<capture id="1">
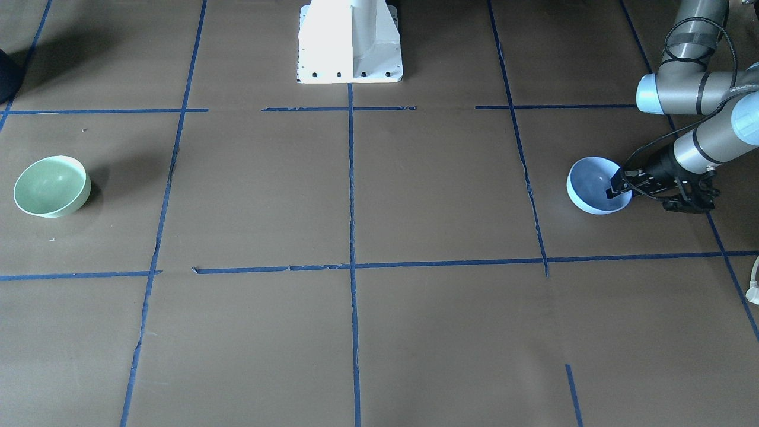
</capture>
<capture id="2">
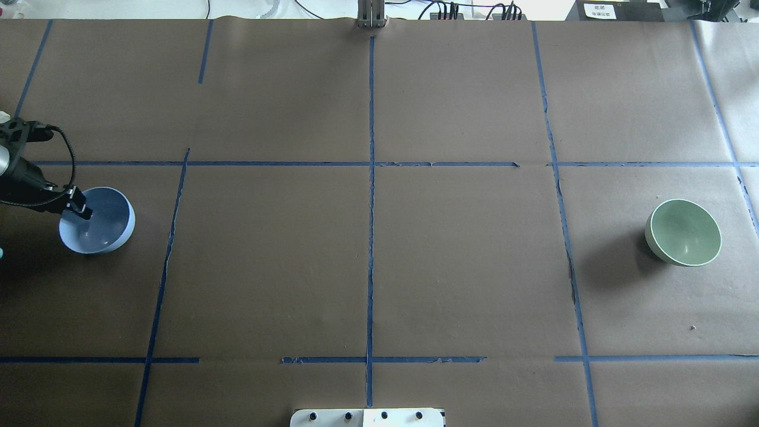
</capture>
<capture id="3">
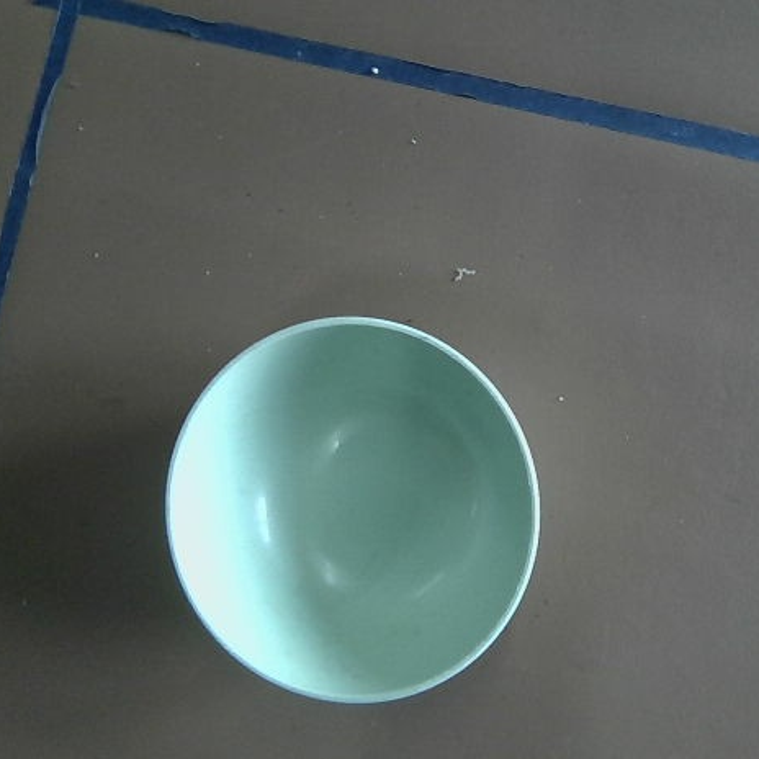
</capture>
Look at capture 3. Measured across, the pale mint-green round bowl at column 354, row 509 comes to 5.3 inches.
